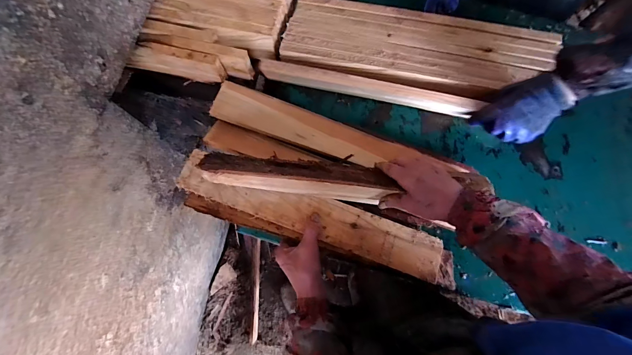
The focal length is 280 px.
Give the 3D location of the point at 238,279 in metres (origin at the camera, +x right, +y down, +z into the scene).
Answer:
(-0.358, 0.475, 1.290)

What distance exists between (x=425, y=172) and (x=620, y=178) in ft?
1.603

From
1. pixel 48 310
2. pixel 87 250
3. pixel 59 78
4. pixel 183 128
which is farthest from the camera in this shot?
pixel 183 128

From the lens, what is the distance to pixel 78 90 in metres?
0.390

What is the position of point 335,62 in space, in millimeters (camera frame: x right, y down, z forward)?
(38, -219, 532)

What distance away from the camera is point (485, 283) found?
20.40 inches

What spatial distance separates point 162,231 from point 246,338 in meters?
0.805

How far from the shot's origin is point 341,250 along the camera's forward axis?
0.476 meters

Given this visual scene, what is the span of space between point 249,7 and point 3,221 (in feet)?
1.569

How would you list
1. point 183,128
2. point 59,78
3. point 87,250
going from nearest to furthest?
point 59,78 → point 87,250 → point 183,128

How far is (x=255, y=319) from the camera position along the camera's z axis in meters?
1.214

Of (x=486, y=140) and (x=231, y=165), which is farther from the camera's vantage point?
(x=486, y=140)

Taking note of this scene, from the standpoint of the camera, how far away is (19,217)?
0.346 meters

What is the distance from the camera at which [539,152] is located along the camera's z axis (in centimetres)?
57.3

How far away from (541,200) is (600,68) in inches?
10.02

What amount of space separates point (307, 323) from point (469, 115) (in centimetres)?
48.6

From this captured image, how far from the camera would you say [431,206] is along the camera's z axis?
1.289ft

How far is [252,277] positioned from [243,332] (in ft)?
0.801

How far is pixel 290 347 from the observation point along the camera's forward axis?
1.301 feet

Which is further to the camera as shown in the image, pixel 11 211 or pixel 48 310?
pixel 48 310

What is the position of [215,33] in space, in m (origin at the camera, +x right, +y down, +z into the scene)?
(-0.183, -0.264, 0.509)

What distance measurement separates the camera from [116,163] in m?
0.492

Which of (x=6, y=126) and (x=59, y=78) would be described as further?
(x=59, y=78)
